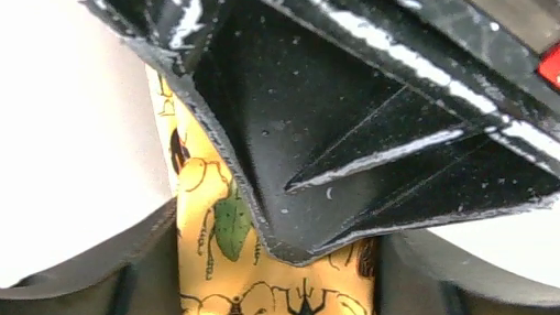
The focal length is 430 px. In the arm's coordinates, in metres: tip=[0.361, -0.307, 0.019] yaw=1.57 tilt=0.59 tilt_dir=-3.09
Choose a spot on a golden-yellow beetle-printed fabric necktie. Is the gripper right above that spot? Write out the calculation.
Golden-yellow beetle-printed fabric necktie: pixel (263, 312)
Where the gripper would land: (277, 200)
Offset right in the picture ≈ -0.003 m
Offset up in the picture ≈ -0.019 m
Picture right, in the arm's axes = (cos(yaw), sin(yaw)) = (cos(1.57), sin(1.57)) = (0.001, 1.000)
Picture up, in the arm's axes = (-sin(yaw), cos(yaw)) = (-1.000, 0.001)
Move = offset right * picture right + offset up * picture up = -0.003 * (0.001, 1.000) + (-0.019) * (-1.000, 0.001) = (0.019, -0.003) m
Goal = tip + move = (0.361, -0.307) + (0.019, -0.003) = (0.380, -0.310) m
Distance to move = sqrt(0.019^2 + (-0.003)^2) = 0.019 m
Lined up (within 0.02 m)? 0.019 < 0.02, so yes
